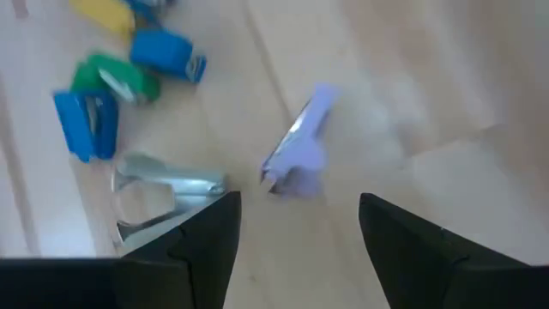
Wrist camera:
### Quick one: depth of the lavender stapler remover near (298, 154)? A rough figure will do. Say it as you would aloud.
eleven centimetres

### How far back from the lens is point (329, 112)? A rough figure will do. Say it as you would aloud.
fourteen centimetres

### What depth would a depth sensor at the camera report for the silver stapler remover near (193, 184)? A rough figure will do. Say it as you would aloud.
fourteen centimetres

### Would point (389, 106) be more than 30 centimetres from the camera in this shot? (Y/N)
N

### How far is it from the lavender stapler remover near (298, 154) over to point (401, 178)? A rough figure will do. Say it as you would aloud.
six centimetres

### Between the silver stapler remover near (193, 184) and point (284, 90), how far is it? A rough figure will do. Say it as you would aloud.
seven centimetres

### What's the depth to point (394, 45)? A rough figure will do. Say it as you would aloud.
fourteen centimetres

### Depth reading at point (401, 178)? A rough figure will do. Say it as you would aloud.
fourteen centimetres

